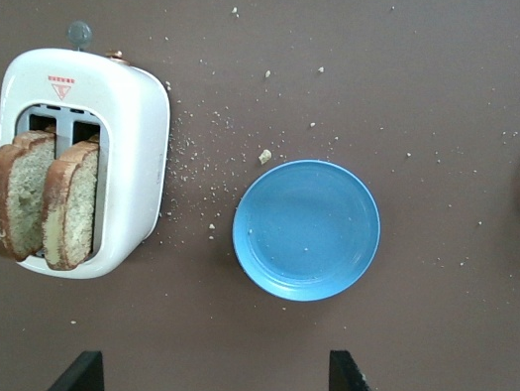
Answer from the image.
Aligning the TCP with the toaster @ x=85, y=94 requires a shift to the left.
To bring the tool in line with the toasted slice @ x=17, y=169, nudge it left.
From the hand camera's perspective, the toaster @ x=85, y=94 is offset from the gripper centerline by 15.2 cm up.
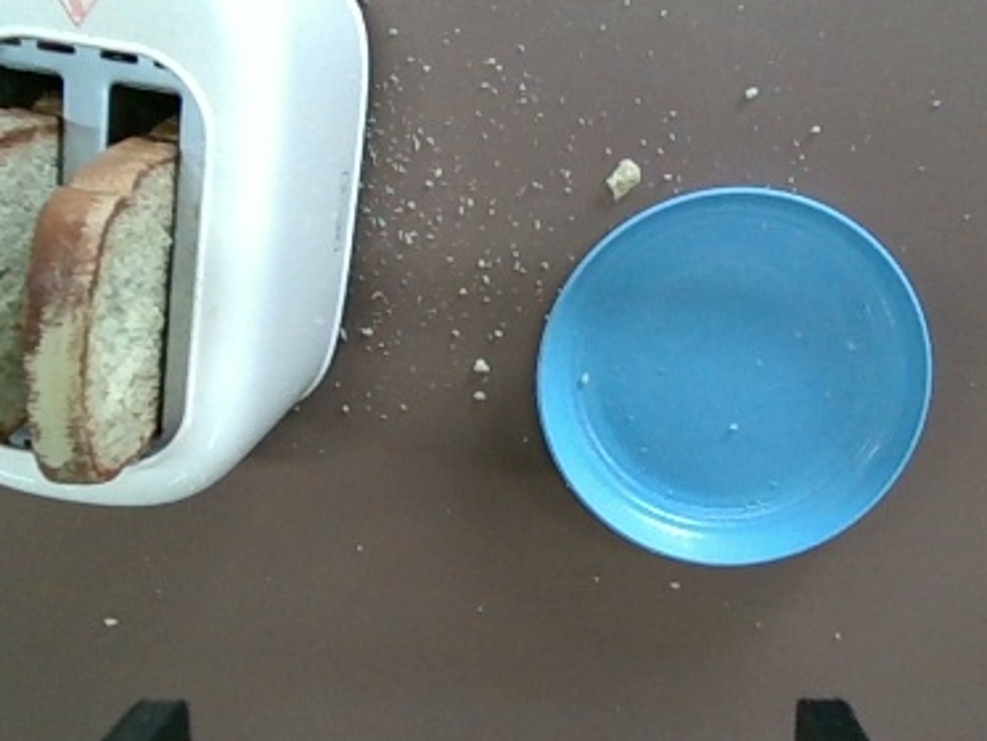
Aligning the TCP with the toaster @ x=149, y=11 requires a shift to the left.
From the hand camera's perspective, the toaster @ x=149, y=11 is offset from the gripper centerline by 15.4 cm up.
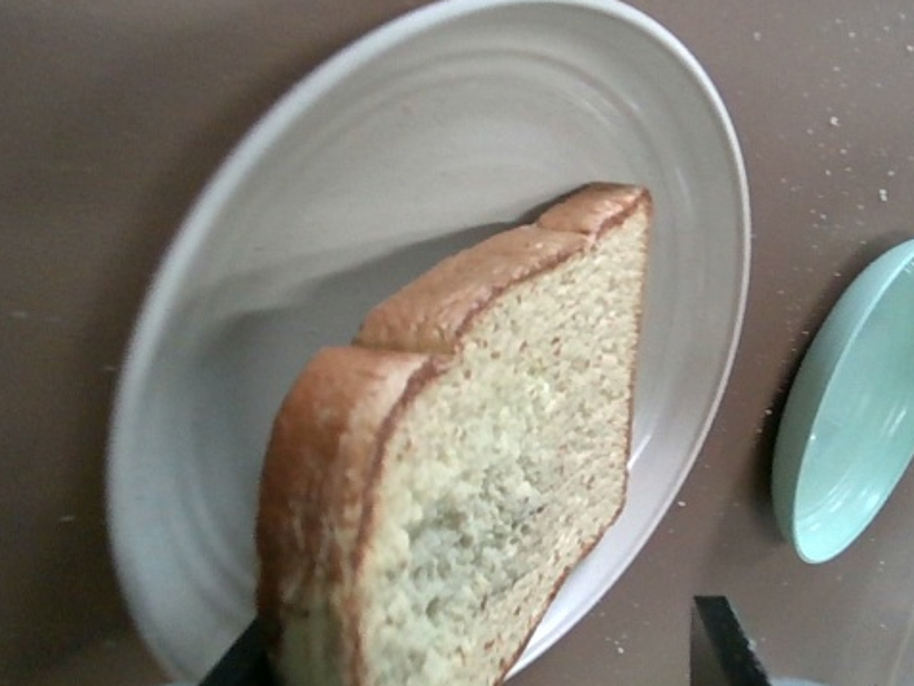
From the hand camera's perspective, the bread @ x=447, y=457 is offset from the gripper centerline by 4.2 cm up.
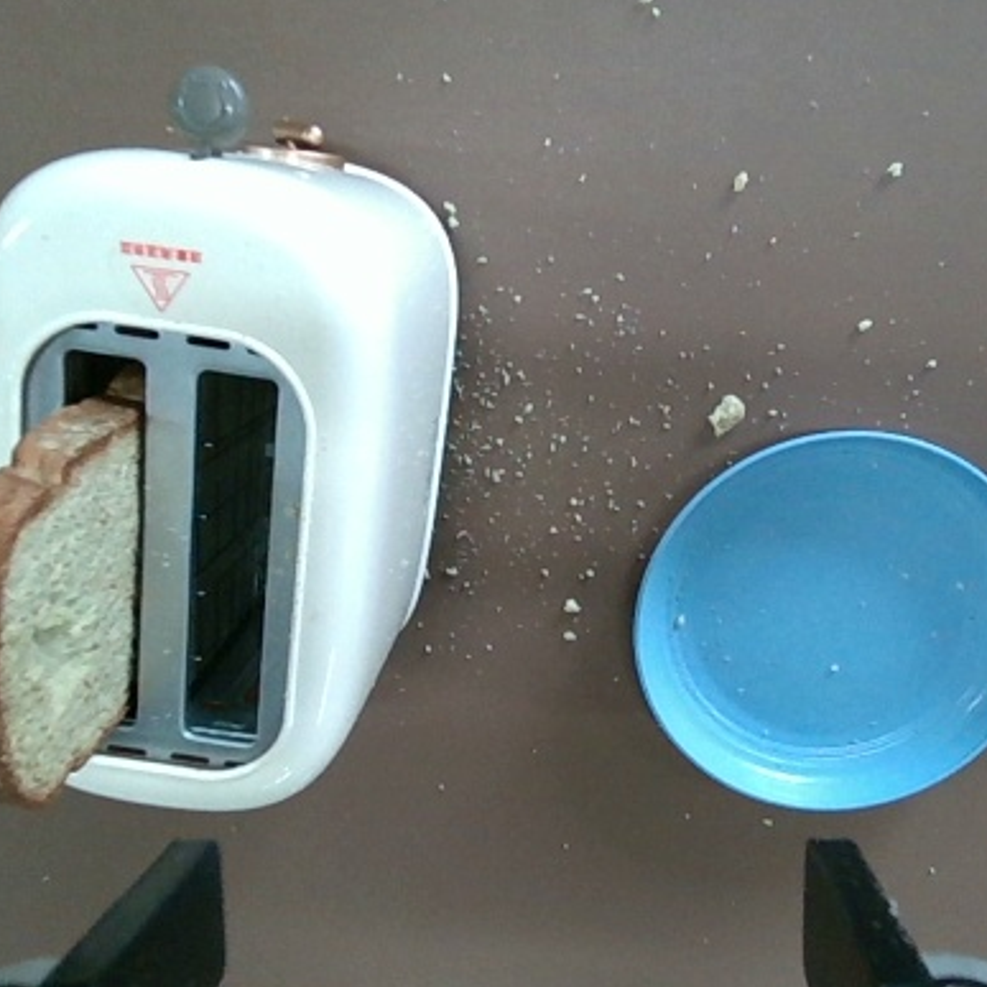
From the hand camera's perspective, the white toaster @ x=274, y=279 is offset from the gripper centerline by 11.2 cm up.
